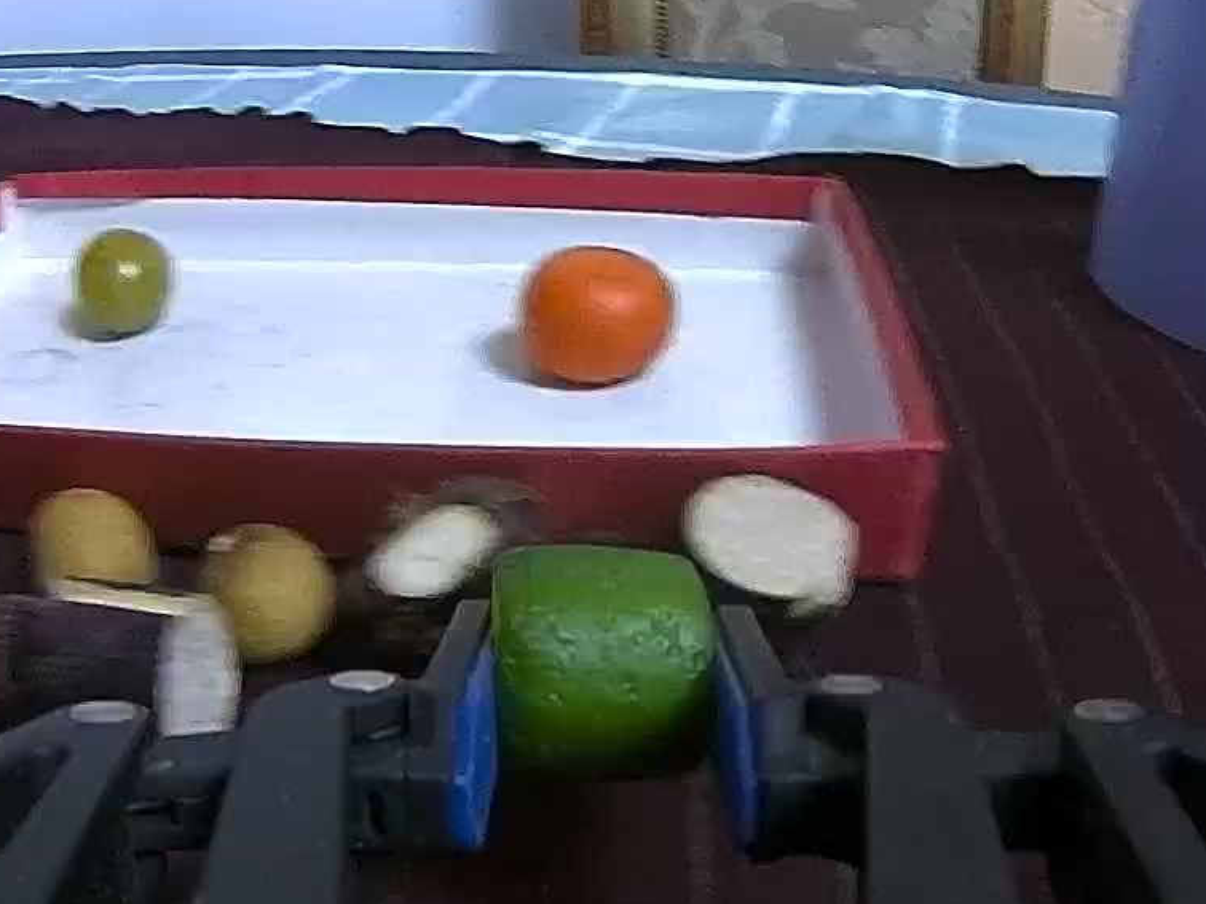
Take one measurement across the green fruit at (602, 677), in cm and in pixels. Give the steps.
Real span ≈ 2.6 cm
Edges: (602, 547), (602, 774)
Span in pixels = 774 - 547 = 227 px
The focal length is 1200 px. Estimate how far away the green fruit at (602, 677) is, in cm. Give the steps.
Depth = focal length * real span / span in pixels = 1200 * 2.6 / 227 = 13.7 cm
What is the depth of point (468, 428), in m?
0.305
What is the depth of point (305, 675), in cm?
21.8
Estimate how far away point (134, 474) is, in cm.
23.9
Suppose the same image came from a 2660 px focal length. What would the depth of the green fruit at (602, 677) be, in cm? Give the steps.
Depth = focal length * real span / span in pixels = 2660 * 2.6 / 227 = 30.5 cm
